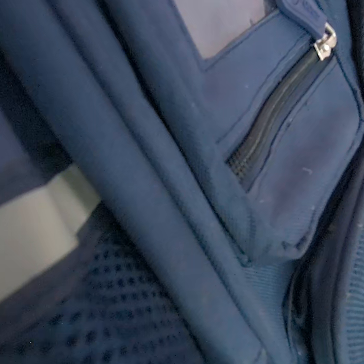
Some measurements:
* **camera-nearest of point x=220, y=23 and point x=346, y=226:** point x=220, y=23
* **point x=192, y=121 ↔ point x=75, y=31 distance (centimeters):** 2.9
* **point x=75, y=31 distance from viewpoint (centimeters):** 6.6
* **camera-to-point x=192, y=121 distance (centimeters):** 8.1
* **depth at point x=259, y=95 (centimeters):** 11.8
